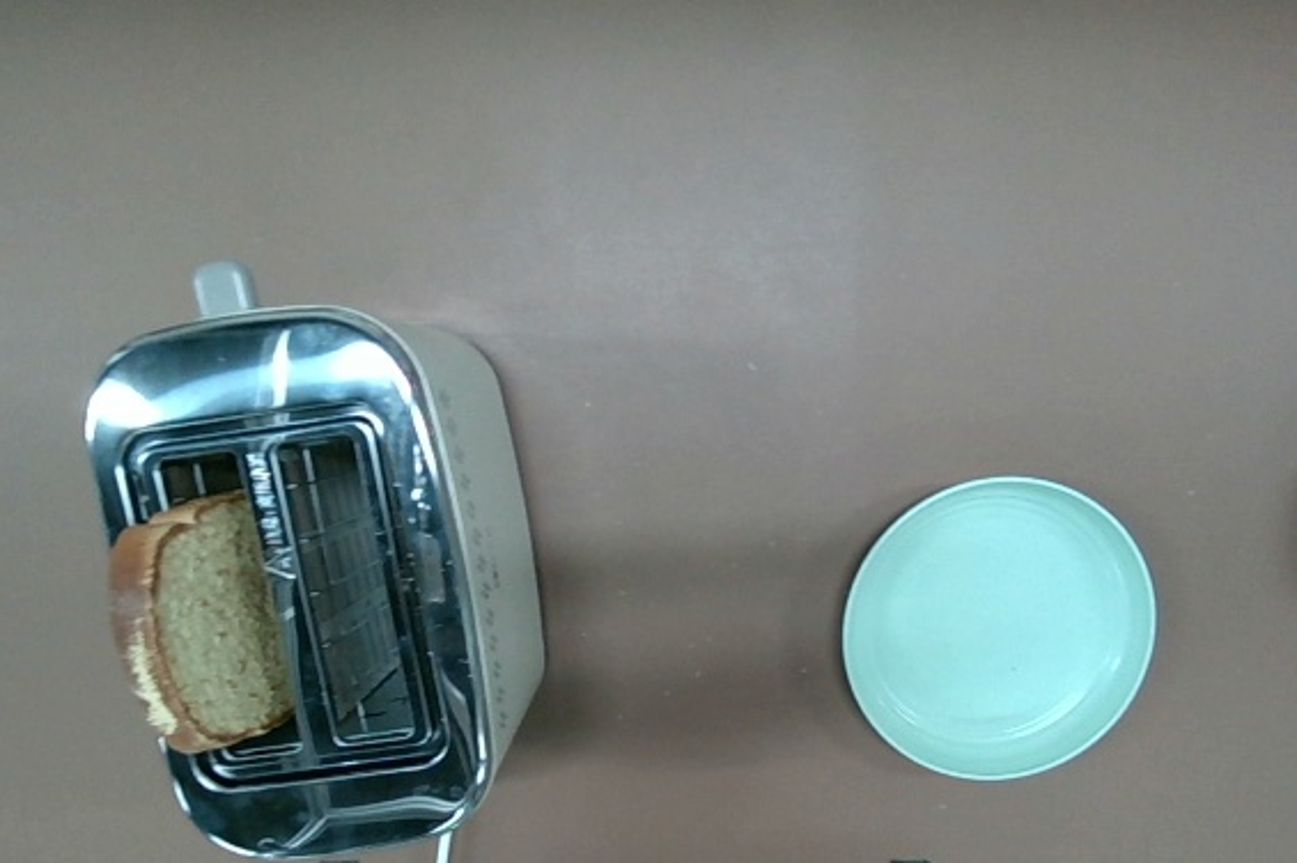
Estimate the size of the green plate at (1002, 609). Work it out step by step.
Physical span ≈ 19.8 cm
Edges: (843, 628), (1153, 628)
Apparent span = 1153 − 843 = 310 px
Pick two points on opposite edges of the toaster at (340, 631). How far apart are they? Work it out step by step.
Physical span ≈ 24.6 cm
Edges: (271, 308), (386, 844)
Apparent span = √((386 − 271)² + (844 − 308)²) = 548 px
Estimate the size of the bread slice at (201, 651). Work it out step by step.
Physical span ≈ 10.1 cm
Edges: (168, 511), (224, 743)
Apparent span = √((224 − 168)² + (743 − 511)²) = 239 px
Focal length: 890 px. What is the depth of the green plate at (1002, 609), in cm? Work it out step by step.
Distance = focal length × physical span / apparent span = 890 × 19.8 / 310 = 56.8 cm
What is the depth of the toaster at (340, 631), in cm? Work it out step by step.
Distance = focal length × physical span / apparent span = 890 × 24.6 / 548 = 40.0 cm
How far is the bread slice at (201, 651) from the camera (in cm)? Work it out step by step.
Distance = focal length × physical span / apparent span = 890 × 10.1 / 239 = 37.6 cm
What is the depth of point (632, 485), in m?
0.567
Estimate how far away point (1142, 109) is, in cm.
52.4
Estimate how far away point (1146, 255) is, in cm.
54.0
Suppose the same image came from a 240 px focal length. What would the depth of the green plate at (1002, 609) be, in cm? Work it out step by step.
Distance = focal length × physical span / apparent span = 240 × 19.8 / 310 = 15.3 cm
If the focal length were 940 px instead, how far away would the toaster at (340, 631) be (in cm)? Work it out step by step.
Distance = focal length × physical span / apparent span = 940 × 24.6 / 548 = 42.2 cm
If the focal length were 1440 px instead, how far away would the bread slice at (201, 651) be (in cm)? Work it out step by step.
Distance = focal length × physical span / apparent span = 1440 × 10.1 / 239 = 60.9 cm
